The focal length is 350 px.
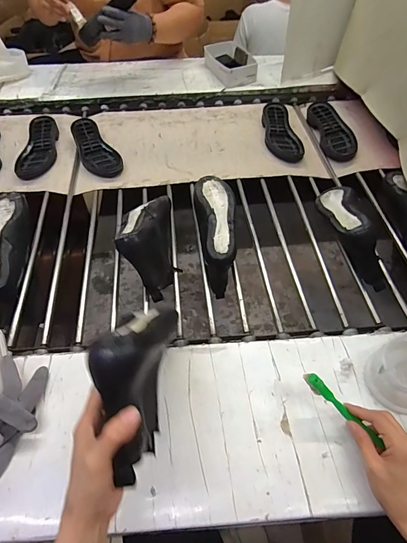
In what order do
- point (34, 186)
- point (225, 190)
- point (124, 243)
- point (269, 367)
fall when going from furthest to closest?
point (34, 186), point (225, 190), point (124, 243), point (269, 367)

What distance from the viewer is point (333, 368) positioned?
52.9cm

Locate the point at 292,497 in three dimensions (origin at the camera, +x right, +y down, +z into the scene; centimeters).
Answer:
(10.9, 27.7, 43.0)

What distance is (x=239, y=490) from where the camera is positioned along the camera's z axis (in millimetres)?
434

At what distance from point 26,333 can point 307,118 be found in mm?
902

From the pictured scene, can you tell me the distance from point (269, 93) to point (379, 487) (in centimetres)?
107.2

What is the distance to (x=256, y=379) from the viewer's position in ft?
1.71

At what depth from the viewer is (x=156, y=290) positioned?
652 mm

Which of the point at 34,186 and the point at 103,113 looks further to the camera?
the point at 103,113

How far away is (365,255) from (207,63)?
86.3 cm

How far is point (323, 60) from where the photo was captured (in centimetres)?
114.9

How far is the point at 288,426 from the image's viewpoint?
1.574 feet

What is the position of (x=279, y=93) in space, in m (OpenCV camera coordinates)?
(0.241, -0.560, 1.118)

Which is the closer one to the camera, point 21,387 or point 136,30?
point 21,387

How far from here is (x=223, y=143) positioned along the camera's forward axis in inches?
37.51

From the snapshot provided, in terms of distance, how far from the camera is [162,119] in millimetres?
1030

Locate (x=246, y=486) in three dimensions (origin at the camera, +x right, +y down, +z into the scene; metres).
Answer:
(0.054, 0.267, 0.436)

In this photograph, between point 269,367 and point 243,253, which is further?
point 243,253

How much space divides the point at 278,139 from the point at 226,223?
15.25 inches

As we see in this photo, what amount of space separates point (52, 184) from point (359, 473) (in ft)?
2.77

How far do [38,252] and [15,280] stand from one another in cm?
9.2

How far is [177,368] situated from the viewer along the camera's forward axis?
21.00 inches

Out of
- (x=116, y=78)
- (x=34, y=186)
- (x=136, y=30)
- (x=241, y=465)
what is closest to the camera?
(x=241, y=465)
